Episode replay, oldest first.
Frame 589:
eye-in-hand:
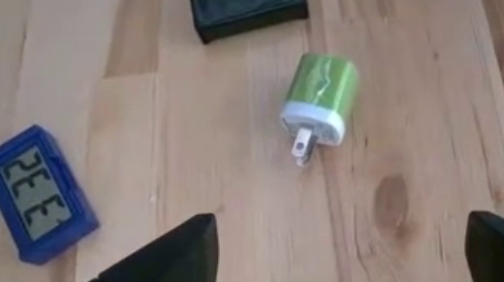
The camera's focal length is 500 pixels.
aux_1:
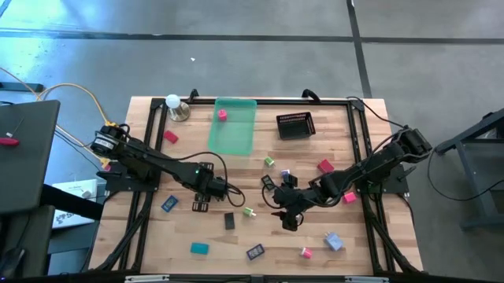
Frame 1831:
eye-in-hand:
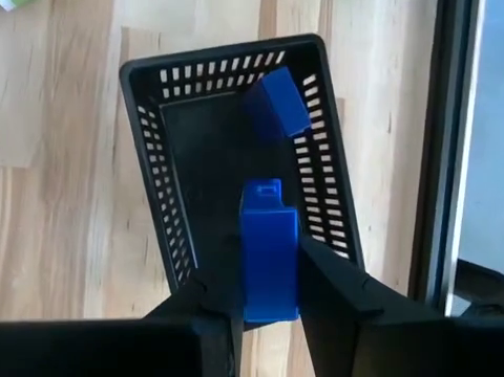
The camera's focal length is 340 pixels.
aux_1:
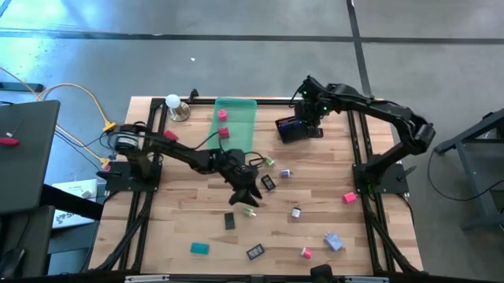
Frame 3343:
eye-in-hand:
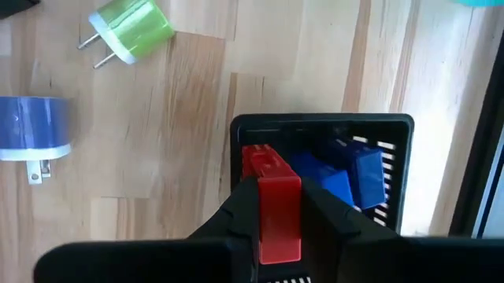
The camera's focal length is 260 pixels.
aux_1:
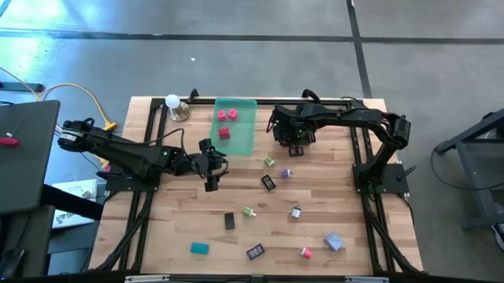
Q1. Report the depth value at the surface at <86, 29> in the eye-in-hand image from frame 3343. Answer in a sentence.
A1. The surface at <86, 29> in the eye-in-hand image from frame 3343 has a depth from the camera of 0.16 m.

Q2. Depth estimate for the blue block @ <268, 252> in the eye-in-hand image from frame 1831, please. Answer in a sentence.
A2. The blue block @ <268, 252> in the eye-in-hand image from frame 1831 appears at a camera distance of 0.09 m.

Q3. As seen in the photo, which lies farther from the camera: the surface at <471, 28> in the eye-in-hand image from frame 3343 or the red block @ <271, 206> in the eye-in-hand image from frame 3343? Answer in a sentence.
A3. Comparing the red block @ <271, 206> in the eye-in-hand image from frame 3343 and the surface at <471, 28> in the eye-in-hand image from frame 3343, the more distant object is the surface at <471, 28> in the eye-in-hand image from frame 3343.

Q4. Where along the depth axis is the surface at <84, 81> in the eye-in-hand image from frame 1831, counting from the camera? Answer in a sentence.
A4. Relative to the camera, the surface at <84, 81> in the eye-in-hand image from frame 1831 sits at a depth of 0.21 m.

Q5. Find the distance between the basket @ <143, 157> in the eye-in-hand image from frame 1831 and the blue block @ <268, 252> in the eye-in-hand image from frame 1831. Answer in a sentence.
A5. Measured in 3D, the distance from the basket @ <143, 157> in the eye-in-hand image from frame 1831 to the blue block @ <268, 252> in the eye-in-hand image from frame 1831 is 0.10 m.

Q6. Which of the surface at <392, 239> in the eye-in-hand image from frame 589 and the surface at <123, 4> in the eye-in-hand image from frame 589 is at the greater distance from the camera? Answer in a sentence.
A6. Comparing the surface at <123, 4> in the eye-in-hand image from frame 589 and the surface at <392, 239> in the eye-in-hand image from frame 589, the more distant object is the surface at <123, 4> in the eye-in-hand image from frame 589.

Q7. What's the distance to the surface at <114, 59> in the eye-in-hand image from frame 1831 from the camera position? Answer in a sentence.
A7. The surface at <114, 59> in the eye-in-hand image from frame 1831 sits 0.22 m from the camera.

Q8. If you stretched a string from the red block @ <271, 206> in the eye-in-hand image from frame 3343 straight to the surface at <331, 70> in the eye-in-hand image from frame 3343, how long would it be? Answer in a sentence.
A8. From the red block @ <271, 206> in the eye-in-hand image from frame 3343 to the surface at <331, 70> in the eye-in-hand image from frame 3343 it is 0.14 m.

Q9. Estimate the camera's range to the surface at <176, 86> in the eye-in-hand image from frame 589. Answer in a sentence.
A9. The photo places the surface at <176, 86> in the eye-in-hand image from frame 589 at a depth of 0.28 m.

